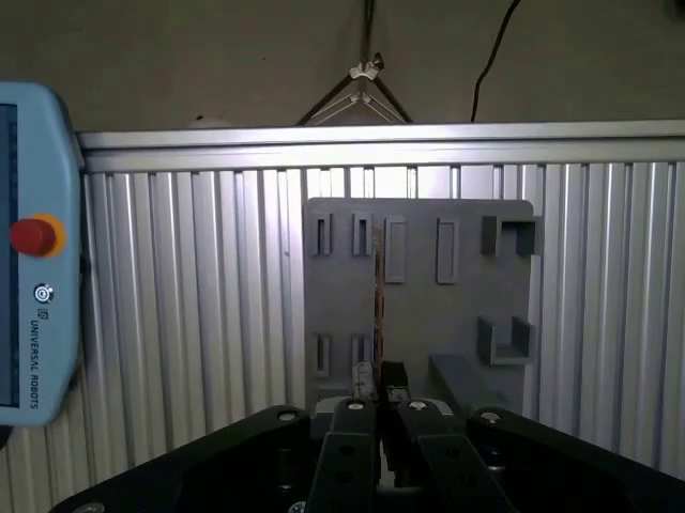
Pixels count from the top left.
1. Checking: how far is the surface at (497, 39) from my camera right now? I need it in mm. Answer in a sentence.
The depth is 1094 millimetres.
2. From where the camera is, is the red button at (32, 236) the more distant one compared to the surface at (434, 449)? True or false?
true
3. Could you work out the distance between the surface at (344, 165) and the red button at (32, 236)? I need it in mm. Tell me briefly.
Roughly 260 millimetres.
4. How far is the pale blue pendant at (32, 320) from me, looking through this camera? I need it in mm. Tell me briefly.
Looks like 357 millimetres.
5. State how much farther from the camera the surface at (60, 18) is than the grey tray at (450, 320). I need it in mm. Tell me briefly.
by 721 millimetres
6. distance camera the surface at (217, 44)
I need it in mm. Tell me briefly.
About 1104 millimetres.
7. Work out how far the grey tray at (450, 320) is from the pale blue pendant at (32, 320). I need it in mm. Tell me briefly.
Just about 365 millimetres.
